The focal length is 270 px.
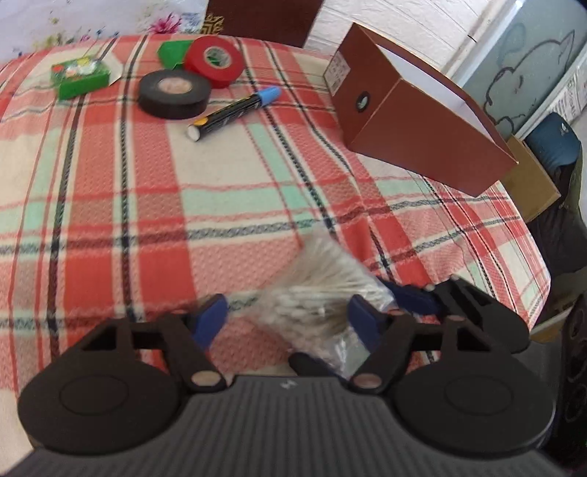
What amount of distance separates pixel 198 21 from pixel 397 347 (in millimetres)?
484

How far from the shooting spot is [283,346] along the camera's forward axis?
0.461ft

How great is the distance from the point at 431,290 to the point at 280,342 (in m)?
0.107

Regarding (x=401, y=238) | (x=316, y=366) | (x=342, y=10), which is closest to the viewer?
(x=316, y=366)

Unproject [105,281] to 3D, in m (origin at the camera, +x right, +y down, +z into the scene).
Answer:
(-0.099, 0.025, 0.126)

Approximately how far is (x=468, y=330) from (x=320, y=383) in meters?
0.054

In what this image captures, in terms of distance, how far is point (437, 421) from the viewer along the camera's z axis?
42 mm

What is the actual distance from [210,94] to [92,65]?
0.140 m

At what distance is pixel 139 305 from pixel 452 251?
274 millimetres

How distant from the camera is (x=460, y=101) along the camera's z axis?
1.251 ft

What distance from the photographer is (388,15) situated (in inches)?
16.33

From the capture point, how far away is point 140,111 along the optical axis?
202mm

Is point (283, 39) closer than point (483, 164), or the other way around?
point (483, 164)

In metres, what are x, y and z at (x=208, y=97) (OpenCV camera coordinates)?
(-0.072, -0.130, 0.224)

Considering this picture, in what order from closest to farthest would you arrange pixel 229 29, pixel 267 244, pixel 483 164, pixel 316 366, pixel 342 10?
pixel 316 366
pixel 267 244
pixel 483 164
pixel 229 29
pixel 342 10

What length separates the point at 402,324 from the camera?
88mm

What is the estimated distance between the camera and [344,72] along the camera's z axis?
0.297m

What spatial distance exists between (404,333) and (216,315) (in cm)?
7.7

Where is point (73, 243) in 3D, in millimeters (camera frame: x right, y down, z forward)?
(-126, 4, 127)

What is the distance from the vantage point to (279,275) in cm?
16.7

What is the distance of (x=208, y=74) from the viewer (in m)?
0.242

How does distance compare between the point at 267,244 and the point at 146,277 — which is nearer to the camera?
the point at 146,277
